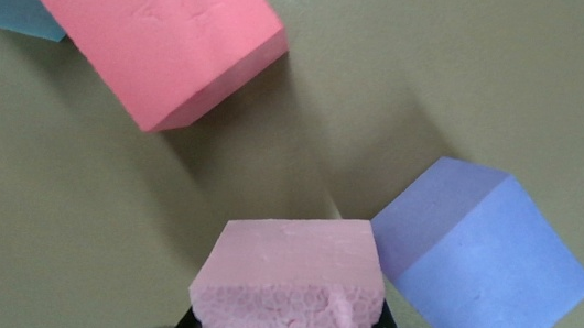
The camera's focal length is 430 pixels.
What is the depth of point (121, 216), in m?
0.208
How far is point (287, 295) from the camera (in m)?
0.122
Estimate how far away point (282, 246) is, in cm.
14.7
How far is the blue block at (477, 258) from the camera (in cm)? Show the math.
Actual size ≈ 5.7 cm
Opposite edges: (418, 311), (536, 206)
Size in the image = sqrt((536 - 418)^2 + (311 - 206)^2) = 158 px
Depth = focal length * actual size / size in the image = 430 * 5.7 / 158 = 15.5 cm
